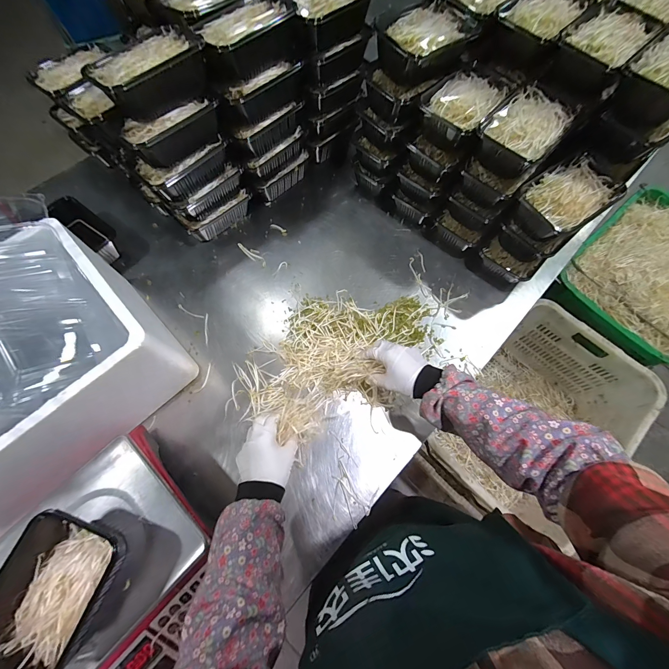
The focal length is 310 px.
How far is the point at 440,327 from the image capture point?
671 mm

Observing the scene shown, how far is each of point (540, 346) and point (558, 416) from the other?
0.250 meters

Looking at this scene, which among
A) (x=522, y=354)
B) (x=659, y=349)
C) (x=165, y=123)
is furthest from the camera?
(x=522, y=354)

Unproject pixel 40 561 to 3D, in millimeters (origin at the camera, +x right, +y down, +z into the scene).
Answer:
(-375, 290, 398)

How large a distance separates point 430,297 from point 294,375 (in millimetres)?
348

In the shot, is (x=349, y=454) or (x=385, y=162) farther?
(x=385, y=162)

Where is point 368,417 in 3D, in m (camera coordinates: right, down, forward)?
(0.066, 0.160, 0.599)

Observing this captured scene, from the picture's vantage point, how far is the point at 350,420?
59.8cm

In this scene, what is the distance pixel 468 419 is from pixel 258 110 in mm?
669

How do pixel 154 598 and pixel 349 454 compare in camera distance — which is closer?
pixel 154 598

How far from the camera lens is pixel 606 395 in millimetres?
1044

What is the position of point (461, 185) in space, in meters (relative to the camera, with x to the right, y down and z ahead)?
(0.257, -0.303, 0.631)

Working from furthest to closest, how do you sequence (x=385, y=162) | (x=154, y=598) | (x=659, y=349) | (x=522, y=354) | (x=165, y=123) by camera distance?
(x=522, y=354) > (x=659, y=349) > (x=385, y=162) > (x=165, y=123) > (x=154, y=598)

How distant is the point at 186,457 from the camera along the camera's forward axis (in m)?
0.573

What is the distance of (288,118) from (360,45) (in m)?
0.218

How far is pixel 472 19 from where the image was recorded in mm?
554

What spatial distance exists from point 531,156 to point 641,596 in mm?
575

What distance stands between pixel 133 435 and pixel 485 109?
2.686 ft

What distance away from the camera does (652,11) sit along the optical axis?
550 millimetres

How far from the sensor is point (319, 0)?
57.2cm

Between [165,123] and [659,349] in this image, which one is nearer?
[165,123]

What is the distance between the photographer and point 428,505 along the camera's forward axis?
27.73 inches

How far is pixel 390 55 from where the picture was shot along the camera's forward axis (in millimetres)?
541
